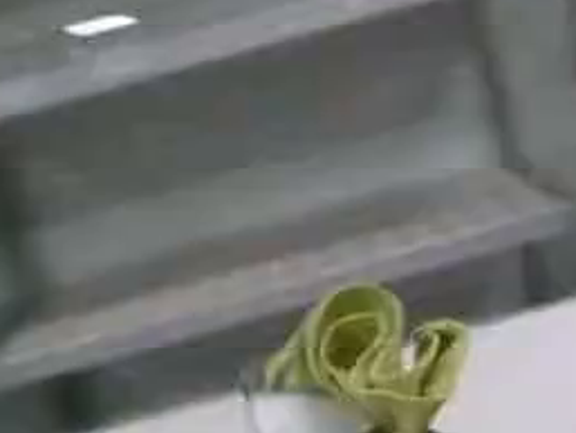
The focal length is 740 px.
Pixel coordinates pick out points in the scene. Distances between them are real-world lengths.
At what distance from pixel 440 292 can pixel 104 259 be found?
64.5 cm

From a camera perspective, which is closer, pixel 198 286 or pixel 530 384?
pixel 530 384

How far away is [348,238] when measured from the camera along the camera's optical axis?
3.943 feet

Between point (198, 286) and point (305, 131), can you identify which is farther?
point (305, 131)

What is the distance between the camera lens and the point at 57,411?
141.8cm

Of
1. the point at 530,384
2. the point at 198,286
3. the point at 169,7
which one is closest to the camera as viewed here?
the point at 530,384

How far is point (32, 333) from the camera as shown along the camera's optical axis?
3.960 ft

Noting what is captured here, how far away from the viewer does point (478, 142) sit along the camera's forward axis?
1.391 meters

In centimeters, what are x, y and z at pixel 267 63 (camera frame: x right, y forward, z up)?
(-3.2, 137.0, 27.3)

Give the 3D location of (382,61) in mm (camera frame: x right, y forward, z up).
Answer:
(176, 1368, 282)

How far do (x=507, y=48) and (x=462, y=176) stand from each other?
9.61 inches

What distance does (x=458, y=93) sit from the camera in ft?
4.514

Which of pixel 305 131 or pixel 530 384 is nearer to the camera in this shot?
pixel 530 384

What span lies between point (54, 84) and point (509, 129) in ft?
2.637

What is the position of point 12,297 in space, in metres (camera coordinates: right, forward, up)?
(-0.487, 1.362, -0.146)

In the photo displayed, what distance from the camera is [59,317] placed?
124.9 centimetres

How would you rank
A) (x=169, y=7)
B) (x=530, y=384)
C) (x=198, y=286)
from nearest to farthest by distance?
(x=530, y=384), (x=198, y=286), (x=169, y=7)

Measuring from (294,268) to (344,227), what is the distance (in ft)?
0.557

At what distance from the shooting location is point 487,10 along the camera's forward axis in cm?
133.5

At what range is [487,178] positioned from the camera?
1.296m

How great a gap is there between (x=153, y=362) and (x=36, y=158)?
43.6 cm

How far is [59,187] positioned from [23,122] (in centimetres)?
12.9

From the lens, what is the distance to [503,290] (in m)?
1.399
